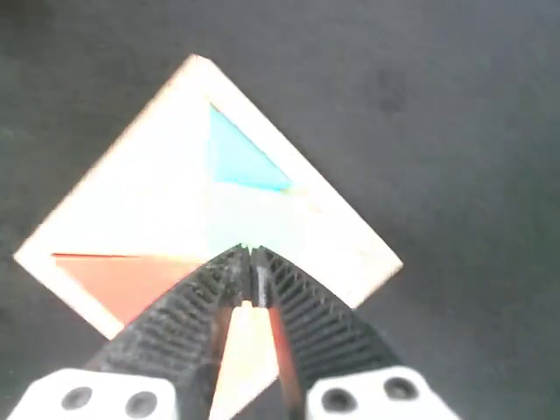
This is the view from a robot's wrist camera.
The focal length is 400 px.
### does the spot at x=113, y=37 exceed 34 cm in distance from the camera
No.

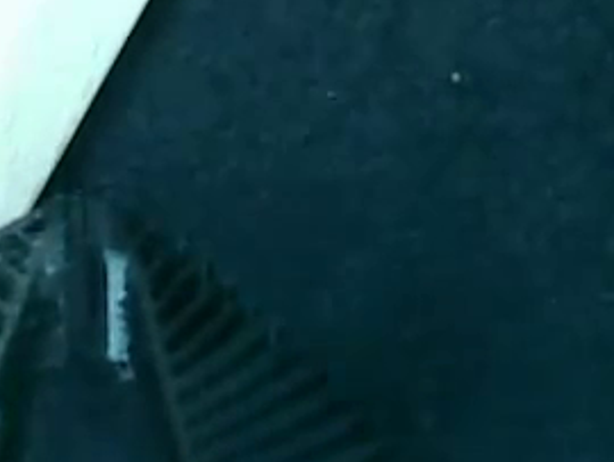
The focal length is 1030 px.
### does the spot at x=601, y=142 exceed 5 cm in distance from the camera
Yes.

